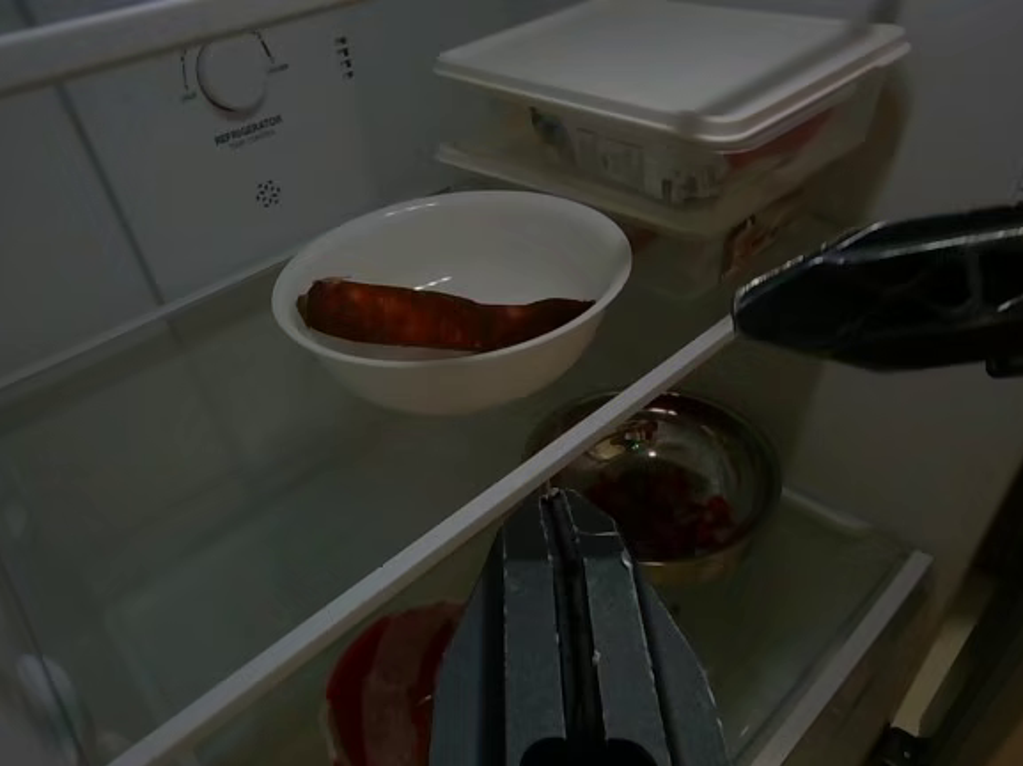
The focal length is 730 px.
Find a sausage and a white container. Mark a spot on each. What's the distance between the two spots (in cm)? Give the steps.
Sausage: at (344, 309), depth ≈ 28.8 cm
White container: at (676, 101), depth ≈ 27.6 cm
Gap across the image ≈ 15.1 cm
Depth gap = 28.8 − 27.6 = 1.2 cm
Total distance = √(gap across the image² + depth gap²) = √(15.1² + 1.2²) = 15.1 cm
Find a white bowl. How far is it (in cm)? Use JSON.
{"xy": [486, 247], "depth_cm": 34.3}
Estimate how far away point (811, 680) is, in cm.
40.3
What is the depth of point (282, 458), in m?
0.475
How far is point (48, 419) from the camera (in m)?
0.360
